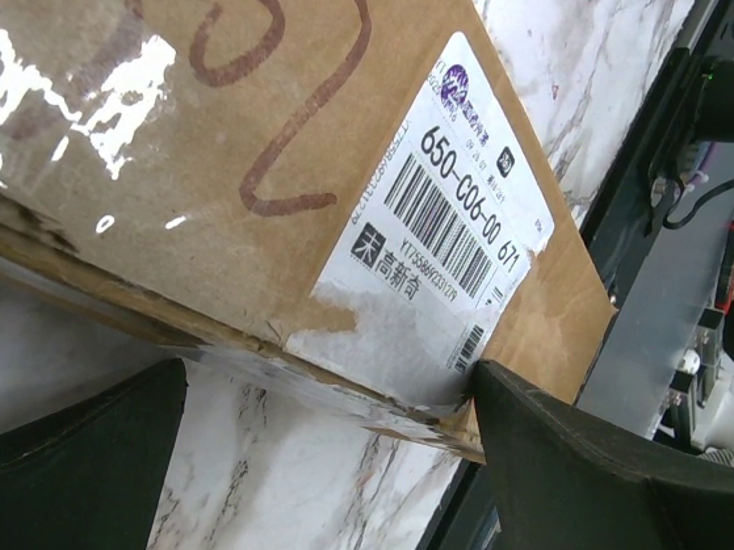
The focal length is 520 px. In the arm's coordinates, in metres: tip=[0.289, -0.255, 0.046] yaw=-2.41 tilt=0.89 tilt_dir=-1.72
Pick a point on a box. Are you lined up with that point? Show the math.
Box: pixel (292, 183)
Spot straight below the gripper: (324, 371)
Error right in the image: about -0.037 m
Error up in the image: about 0.060 m
Image right, in the arm's axes = (cos(yaw), sin(yaw)) = (cos(-2.41), sin(-2.41)) = (-0.744, -0.668)
Image up, in the arm's axes = (-sin(yaw), cos(yaw)) = (0.668, -0.744)
Move = error right * image right + error up * image up = -0.037 * (-0.744, -0.668) + 0.060 * (0.668, -0.744) = (0.068, -0.020) m
New position = tip + move = (0.289, -0.255) + (0.068, -0.020) = (0.357, -0.275) m
Distance to move = sqrt(0.068^2 + (-0.020)^2) = 0.071 m
Lined up (within 0.02 m)? 0.071 >= 0.02, so no
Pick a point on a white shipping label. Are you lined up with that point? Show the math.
White shipping label: pixel (428, 264)
Spot straight below the gripper: (324, 371)
Error right in the image: about -0.003 m
Error up in the image: about 0.040 m
Image right, in the arm's axes = (cos(yaw), sin(yaw)) = (cos(-2.41), sin(-2.41)) = (-0.744, -0.668)
Image up, in the arm's axes = (-sin(yaw), cos(yaw)) = (0.668, -0.744)
Move = error right * image right + error up * image up = -0.003 * (-0.744, -0.668) + 0.040 * (0.668, -0.744) = (0.029, -0.028) m
New position = tip + move = (0.289, -0.255) + (0.029, -0.028) = (0.318, -0.283) m
Distance to move = sqrt(0.029^2 + (-0.028)^2) = 0.040 m
Lined up (within 0.02 m)? 0.040 >= 0.02, so no
